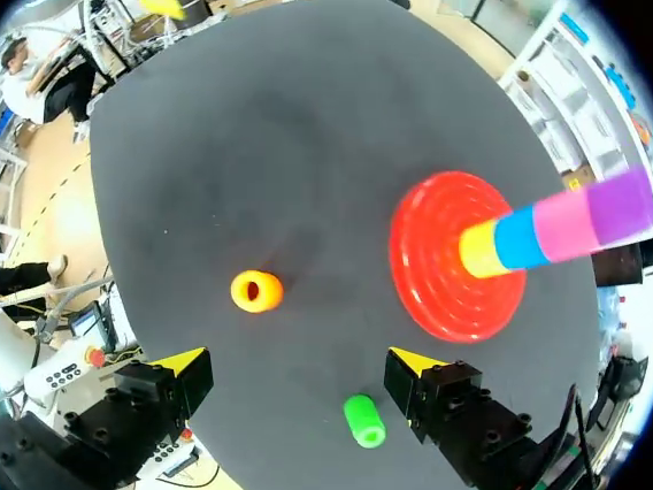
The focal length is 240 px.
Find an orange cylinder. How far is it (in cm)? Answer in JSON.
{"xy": [255, 289], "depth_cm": 16.4}
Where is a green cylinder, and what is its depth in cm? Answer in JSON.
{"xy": [368, 429], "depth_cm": 14.8}
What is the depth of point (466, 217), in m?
0.187
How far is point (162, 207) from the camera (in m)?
0.219
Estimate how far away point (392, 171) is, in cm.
21.5
